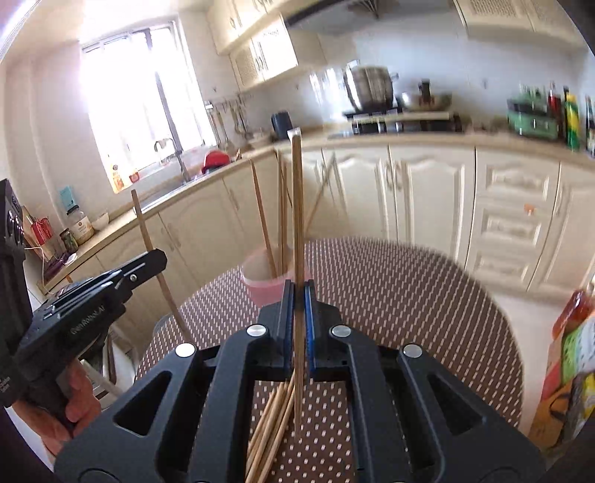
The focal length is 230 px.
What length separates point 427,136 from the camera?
2.602ft

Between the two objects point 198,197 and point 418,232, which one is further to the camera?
point 198,197

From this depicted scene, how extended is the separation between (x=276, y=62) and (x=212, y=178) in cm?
101.6

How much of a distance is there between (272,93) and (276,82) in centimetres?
21.6

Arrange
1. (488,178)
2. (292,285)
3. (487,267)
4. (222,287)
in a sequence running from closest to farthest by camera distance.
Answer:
1. (292,285)
2. (222,287)
3. (488,178)
4. (487,267)

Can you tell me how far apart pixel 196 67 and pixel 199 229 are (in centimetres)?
143.0

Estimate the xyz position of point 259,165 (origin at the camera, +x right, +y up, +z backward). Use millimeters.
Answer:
(-258, 414, -1439)

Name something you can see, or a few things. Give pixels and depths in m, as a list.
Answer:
- cup (260,286): 0.241 m

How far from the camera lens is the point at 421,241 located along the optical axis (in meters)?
1.075

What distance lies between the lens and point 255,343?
71 mm

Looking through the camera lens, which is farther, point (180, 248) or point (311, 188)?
point (311, 188)

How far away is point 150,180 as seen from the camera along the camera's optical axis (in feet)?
4.695

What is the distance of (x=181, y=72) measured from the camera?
145.1 centimetres

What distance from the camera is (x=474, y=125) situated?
2.421 ft

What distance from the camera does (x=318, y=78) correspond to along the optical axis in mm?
1564

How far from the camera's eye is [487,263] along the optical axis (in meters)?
0.828

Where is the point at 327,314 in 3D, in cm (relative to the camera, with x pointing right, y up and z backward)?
(1.2, -3.6, -9.2)

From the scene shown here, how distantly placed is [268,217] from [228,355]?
1.520 m
